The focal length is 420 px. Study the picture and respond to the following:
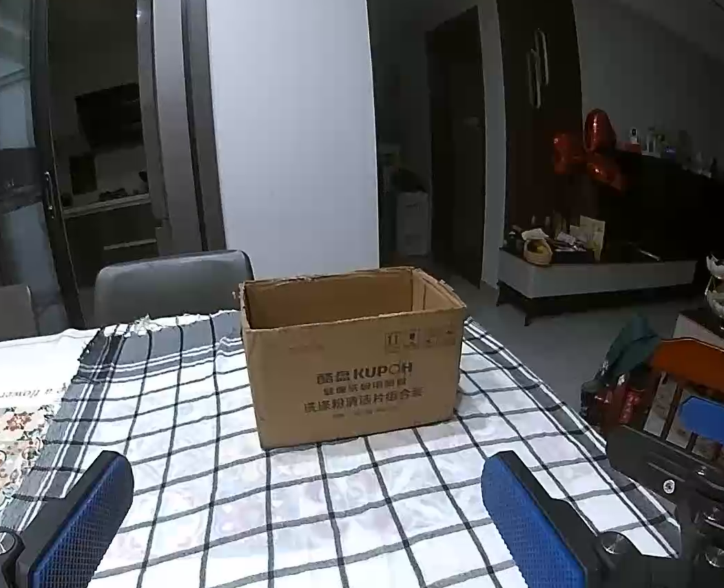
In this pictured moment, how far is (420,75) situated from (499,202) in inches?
64.68

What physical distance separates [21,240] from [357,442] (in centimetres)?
172.9

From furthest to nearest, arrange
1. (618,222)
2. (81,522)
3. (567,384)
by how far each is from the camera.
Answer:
(618,222) > (567,384) > (81,522)

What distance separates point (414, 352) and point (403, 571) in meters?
0.219

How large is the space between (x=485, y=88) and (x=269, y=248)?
2.001m

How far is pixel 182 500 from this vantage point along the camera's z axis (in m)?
0.357

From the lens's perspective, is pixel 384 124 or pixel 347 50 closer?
pixel 347 50

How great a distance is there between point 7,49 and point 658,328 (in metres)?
3.903

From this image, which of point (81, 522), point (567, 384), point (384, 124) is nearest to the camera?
point (81, 522)

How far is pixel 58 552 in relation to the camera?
5.9 cm

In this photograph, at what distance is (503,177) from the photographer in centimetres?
257.2

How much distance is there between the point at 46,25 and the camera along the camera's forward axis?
1078 millimetres

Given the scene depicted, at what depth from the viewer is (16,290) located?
730 mm

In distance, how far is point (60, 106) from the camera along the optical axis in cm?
272.4

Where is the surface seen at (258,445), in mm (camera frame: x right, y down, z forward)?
(-115, 170, 446)

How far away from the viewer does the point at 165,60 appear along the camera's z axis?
136.7 cm

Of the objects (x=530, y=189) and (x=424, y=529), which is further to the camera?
(x=530, y=189)

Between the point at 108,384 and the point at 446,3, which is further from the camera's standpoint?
the point at 446,3

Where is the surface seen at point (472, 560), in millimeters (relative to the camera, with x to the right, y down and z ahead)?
(102, 222, 301)

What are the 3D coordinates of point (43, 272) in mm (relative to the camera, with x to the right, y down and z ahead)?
(-1340, -127, 1433)

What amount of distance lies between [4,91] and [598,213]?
3379mm

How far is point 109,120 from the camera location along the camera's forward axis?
296.2 cm

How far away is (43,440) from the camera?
41.4 centimetres
